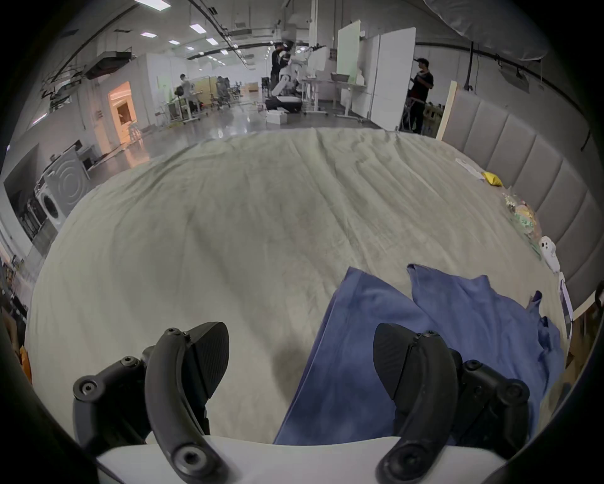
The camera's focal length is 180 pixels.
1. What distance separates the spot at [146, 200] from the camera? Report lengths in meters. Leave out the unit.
0.268
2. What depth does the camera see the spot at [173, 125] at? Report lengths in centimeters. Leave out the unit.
331.2
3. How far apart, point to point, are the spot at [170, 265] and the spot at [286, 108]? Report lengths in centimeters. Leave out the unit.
363.3
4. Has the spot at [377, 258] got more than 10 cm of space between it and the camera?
yes
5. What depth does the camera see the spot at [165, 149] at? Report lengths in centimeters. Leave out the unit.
214.0
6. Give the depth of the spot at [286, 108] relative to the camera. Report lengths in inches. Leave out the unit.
108.7
